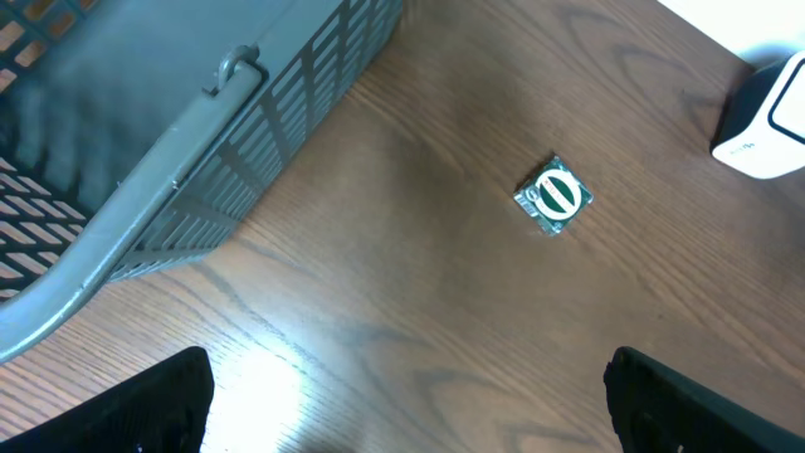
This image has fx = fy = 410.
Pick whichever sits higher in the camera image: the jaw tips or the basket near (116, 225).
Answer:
the basket near (116, 225)
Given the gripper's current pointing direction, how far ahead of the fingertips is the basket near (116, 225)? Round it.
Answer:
3in
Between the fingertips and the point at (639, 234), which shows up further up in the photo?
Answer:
the point at (639, 234)
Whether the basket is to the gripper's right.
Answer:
no
